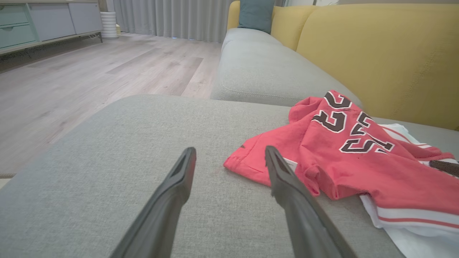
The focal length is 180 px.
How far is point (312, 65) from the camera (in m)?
0.911
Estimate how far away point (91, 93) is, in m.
1.146
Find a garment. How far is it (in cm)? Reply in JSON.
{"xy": [354, 161], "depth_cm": 22.6}
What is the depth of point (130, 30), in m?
3.248
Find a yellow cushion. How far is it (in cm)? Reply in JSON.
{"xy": [383, 46], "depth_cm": 60.9}
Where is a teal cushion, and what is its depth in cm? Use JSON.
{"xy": [255, 14], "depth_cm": 228.6}
